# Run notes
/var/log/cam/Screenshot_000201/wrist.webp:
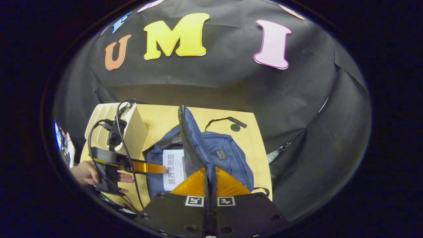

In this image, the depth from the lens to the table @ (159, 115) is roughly 61 centimetres.
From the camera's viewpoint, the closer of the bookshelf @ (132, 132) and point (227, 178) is point (227, 178).
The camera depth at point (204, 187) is 8 centimetres.
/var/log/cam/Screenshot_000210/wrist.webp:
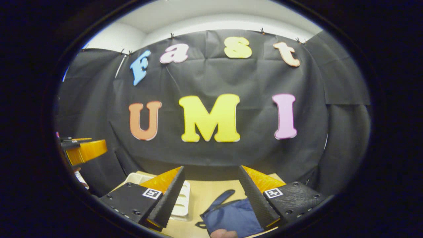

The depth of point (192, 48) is 62 centimetres.
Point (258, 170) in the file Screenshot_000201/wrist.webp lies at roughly 39 centimetres from the camera.
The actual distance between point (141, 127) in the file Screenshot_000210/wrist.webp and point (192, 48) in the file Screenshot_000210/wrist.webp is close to 75 centimetres.
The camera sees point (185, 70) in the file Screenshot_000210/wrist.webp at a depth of 66 centimetres.
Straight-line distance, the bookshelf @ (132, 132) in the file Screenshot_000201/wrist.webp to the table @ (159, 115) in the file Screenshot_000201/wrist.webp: 27 centimetres.
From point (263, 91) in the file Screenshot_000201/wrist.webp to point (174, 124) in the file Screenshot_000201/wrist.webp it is 51 centimetres.
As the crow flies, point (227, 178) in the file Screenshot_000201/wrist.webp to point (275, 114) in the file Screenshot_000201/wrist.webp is 62 centimetres.
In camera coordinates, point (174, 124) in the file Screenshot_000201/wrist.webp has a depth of 56 centimetres.
